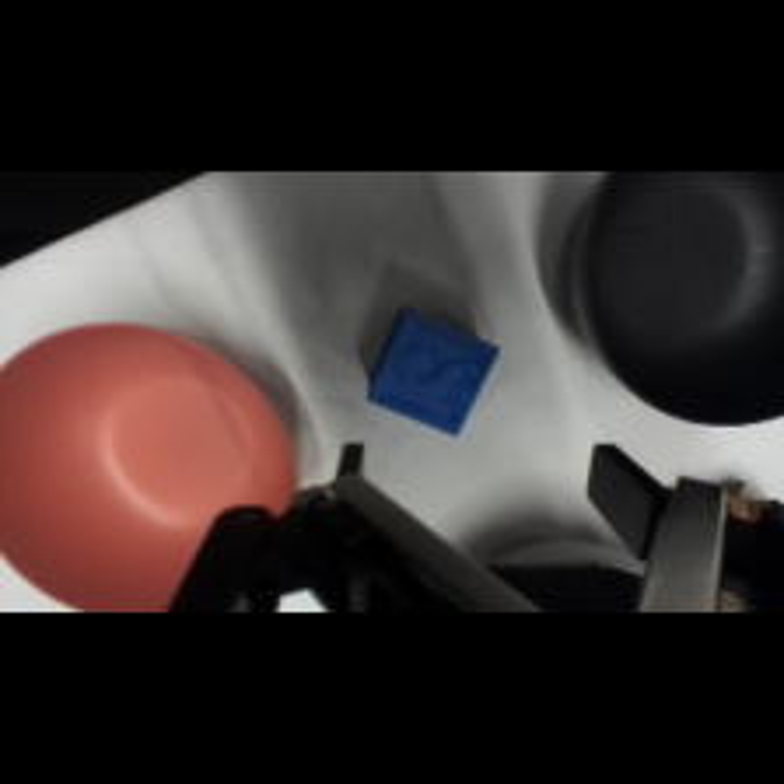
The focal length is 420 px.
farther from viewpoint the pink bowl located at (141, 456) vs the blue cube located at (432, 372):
The pink bowl
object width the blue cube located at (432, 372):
0.057 metres
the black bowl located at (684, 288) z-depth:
0.266 metres
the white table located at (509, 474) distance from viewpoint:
0.290 metres
